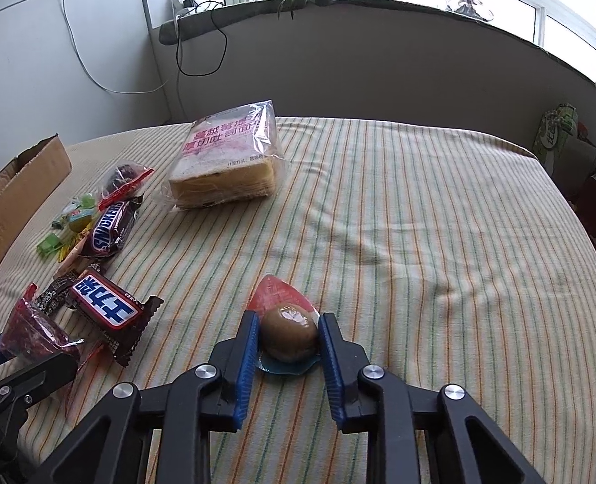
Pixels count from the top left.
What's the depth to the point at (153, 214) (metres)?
0.198 metres
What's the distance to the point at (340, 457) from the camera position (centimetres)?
8.3 centimetres
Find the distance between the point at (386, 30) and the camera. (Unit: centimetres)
45.4 centimetres
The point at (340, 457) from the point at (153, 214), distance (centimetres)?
20.7 centimetres
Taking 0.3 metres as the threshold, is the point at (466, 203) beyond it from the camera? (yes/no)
no
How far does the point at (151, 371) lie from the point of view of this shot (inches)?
4.3 inches
